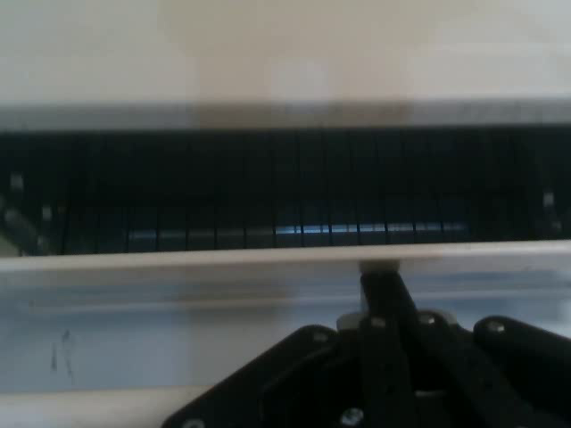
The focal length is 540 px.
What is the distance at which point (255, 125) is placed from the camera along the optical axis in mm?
194

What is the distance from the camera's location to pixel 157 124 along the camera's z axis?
0.629ft

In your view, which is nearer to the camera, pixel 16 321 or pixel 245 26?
pixel 245 26

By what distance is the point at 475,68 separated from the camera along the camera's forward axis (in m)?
0.196

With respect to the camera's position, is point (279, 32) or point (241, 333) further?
point (241, 333)

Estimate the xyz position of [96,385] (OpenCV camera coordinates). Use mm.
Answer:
(-142, 130, 409)

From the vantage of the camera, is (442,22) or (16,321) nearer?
(442,22)

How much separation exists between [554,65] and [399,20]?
5.9 centimetres

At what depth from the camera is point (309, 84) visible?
191 millimetres

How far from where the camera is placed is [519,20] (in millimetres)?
206

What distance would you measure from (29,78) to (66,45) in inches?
0.69

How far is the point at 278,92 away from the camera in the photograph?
0.621ft

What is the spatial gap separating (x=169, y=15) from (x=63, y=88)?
4.7 cm

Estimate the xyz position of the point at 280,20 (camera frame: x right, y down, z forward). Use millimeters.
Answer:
(-2, -71, 201)

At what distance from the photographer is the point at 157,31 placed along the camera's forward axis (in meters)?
0.197

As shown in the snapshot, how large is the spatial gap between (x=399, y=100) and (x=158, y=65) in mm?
86

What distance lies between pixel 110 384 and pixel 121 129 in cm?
27.8

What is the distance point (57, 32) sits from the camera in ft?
0.637

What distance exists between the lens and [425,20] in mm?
204

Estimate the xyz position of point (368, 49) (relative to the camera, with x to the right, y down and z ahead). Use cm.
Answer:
(3.0, -6.0, 19.8)
